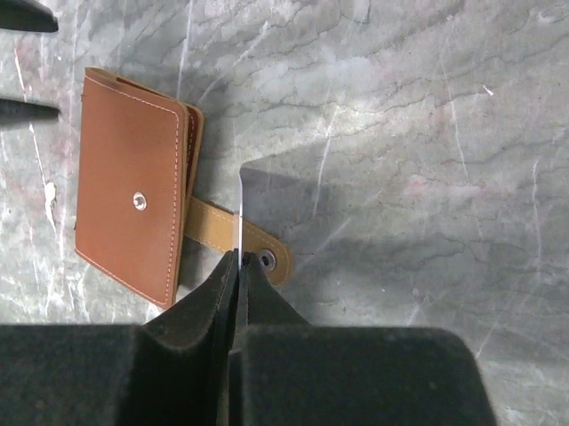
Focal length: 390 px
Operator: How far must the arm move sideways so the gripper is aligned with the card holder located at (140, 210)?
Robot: 5.0 centimeters to the left
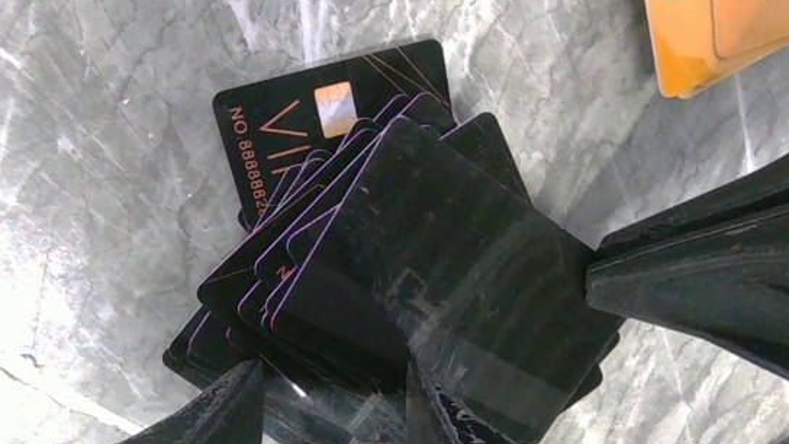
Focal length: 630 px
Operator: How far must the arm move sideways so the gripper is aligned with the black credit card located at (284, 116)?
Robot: 1.0 centimeters to the left
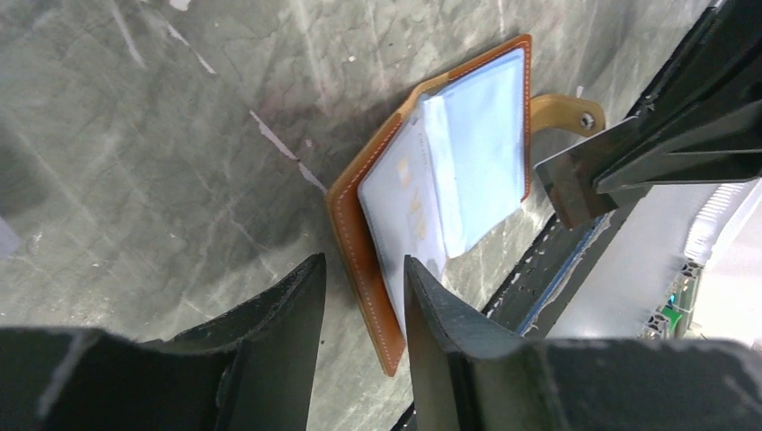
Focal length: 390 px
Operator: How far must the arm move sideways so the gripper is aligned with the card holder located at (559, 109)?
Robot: 11.1 centimeters to the right
